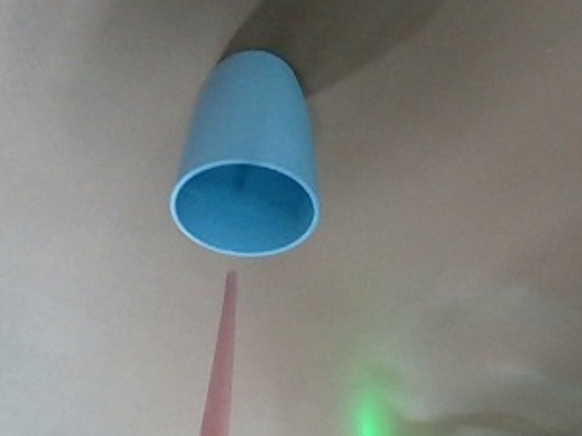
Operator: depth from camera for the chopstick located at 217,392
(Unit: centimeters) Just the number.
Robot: 22.0
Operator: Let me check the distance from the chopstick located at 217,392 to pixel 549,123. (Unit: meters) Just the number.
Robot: 0.338
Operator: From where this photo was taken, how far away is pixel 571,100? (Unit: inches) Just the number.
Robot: 18.4
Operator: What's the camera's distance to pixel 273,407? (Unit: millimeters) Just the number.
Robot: 802
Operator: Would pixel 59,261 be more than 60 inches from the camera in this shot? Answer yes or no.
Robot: No
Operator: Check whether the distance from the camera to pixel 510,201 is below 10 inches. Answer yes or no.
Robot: No
